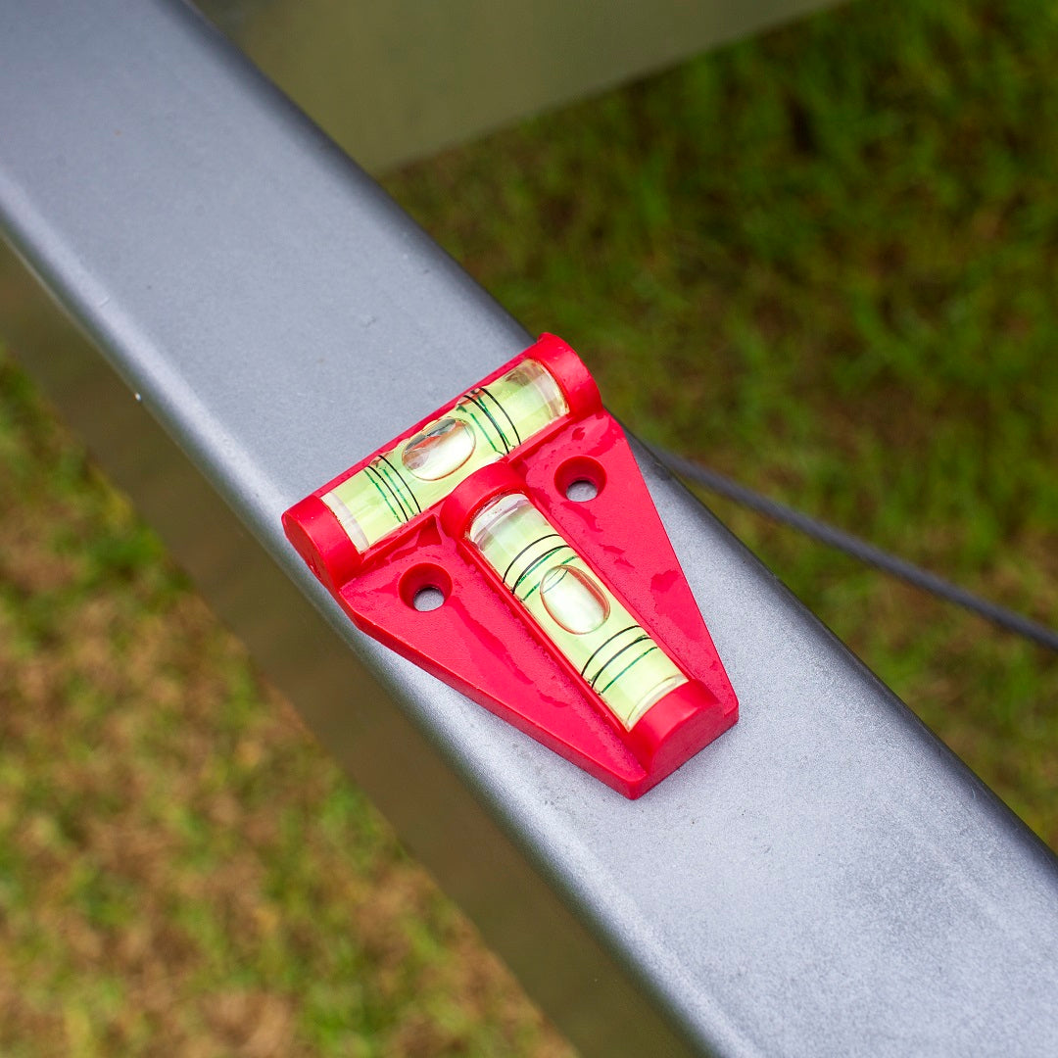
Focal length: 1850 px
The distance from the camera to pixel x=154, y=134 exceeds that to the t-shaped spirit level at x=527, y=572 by 1.9 inches.
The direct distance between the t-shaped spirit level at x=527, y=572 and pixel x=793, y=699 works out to 1.8 inches.
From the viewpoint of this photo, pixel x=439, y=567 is 11.5 inches away.
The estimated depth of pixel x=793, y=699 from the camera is 11.1 inches.
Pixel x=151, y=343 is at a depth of 12.4 inches.
